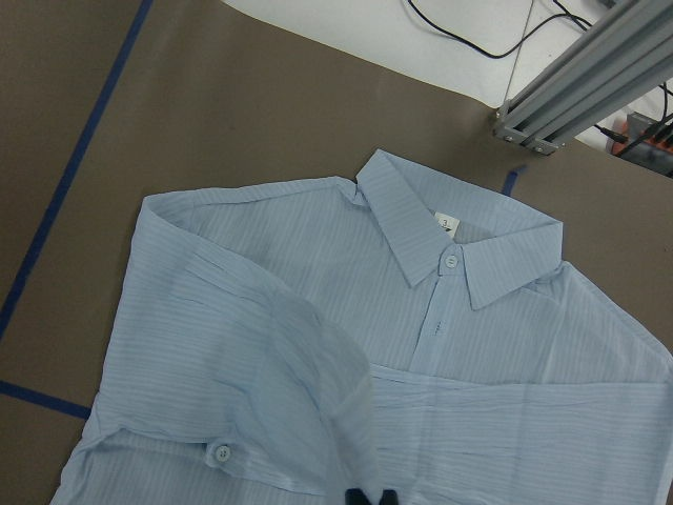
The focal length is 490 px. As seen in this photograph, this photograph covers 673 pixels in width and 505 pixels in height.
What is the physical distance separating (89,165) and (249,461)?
30.1cm

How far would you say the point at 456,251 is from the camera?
47.9cm

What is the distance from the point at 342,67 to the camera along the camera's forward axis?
493 mm

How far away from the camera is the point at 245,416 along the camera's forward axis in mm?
430

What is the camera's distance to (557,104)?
42.0 cm

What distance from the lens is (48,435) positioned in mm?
409

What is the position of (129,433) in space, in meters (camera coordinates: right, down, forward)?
(-0.176, 0.152, 0.416)

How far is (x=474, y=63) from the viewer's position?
2.072ft

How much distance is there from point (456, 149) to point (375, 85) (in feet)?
0.343

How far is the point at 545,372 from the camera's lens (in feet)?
1.555

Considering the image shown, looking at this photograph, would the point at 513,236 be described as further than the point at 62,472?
Yes

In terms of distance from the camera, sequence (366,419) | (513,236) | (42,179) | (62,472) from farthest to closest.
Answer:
(513,236) > (42,179) > (62,472) > (366,419)

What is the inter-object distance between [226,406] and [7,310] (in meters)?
0.205

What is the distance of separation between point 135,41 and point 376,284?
32.9cm

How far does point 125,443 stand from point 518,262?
397 millimetres

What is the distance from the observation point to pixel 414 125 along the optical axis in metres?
0.494

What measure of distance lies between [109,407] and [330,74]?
1.216 ft

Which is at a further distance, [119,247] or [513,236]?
[513,236]

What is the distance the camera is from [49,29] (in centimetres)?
45.9

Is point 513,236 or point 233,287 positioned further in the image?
point 513,236

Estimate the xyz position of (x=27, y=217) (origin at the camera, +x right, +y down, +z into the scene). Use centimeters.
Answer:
(-27.4, -3.4, 43.2)

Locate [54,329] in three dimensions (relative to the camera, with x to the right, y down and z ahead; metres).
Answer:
(-0.244, 0.064, 0.422)

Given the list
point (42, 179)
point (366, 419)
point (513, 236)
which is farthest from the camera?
point (513, 236)
